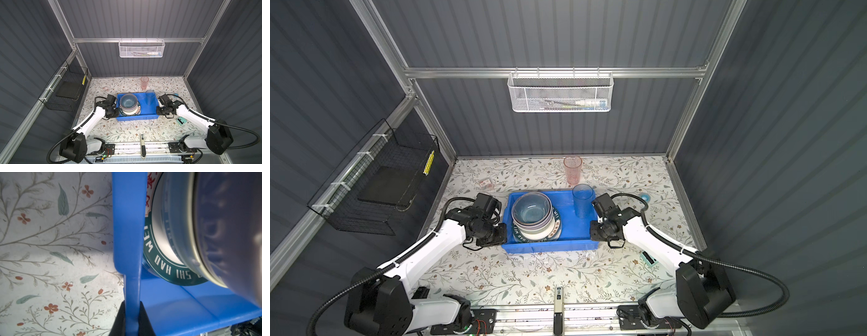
What's the z-distance of point 63,231 from the camera? Use a full sentence. -> Point 63,231 lies at roughly 13.2 cm from the camera.
For the log: distance between the green lettered plate seen at 163,259 and point 55,219? Use a full sentence. -> The distance separating the green lettered plate seen at 163,259 and point 55,219 is roughly 16.0 cm.
Compute the depth of the green lettered plate seen at 163,259 in camera coordinates. Use a full sentence. -> The image puts the green lettered plate seen at 163,259 at a depth of 13.2 cm.
What's the straight distance from point 43,209 over to point 63,231? Tell me briefly. -> Straight-line distance, point 43,209 to point 63,231: 3.2 cm.
